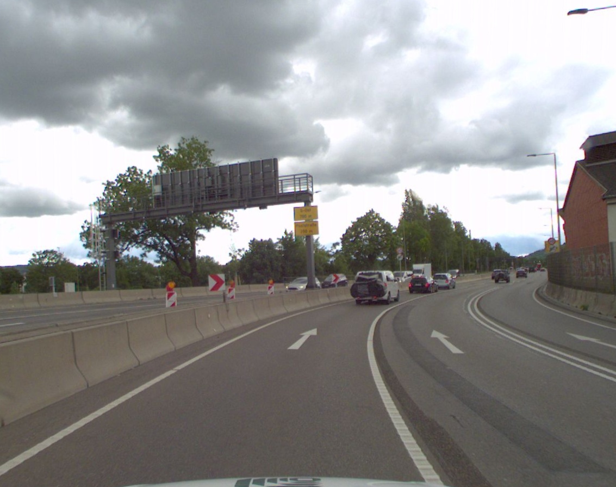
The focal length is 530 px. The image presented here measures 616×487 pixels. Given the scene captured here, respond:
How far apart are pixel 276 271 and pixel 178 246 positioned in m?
16.0

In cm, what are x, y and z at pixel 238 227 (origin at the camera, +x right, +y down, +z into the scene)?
(-713, -150, 5263)

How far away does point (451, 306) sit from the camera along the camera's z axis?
26.9m

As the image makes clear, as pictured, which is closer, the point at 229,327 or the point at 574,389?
the point at 574,389

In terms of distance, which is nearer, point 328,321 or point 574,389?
point 574,389

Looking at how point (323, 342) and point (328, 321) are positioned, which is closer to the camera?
point (323, 342)

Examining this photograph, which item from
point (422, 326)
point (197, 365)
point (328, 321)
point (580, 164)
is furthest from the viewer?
point (580, 164)

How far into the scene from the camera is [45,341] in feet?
21.4

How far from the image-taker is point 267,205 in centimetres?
3131

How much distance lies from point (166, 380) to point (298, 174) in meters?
23.4

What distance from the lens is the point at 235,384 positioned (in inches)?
301

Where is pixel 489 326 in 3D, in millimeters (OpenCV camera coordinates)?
(5731, 2644, 17228)

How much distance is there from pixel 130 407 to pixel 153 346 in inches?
165

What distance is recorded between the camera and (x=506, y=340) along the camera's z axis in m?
13.3

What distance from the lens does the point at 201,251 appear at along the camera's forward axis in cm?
5335

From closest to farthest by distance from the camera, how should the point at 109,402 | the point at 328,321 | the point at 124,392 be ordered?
1. the point at 109,402
2. the point at 124,392
3. the point at 328,321

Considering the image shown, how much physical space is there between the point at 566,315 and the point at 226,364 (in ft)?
54.5

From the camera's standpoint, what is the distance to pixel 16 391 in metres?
5.65

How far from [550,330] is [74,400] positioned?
13.9 meters

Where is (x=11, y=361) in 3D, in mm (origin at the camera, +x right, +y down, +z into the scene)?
(-3404, 1323, 5724)

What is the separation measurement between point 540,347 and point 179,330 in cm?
823

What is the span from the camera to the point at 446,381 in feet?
26.1

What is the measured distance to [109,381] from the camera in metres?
7.72
